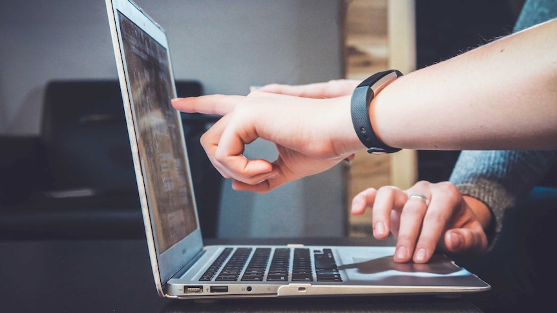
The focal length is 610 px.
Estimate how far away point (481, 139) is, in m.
0.368
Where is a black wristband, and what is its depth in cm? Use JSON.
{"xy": [364, 111], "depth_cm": 39.6}
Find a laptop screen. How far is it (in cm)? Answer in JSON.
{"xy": [158, 136], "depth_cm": 45.3}
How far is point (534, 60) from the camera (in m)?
0.338
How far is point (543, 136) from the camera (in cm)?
35.2
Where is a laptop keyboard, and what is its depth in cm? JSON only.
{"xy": [275, 266], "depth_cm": 42.7}
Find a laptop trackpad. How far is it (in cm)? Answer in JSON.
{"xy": [399, 270], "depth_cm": 42.1}
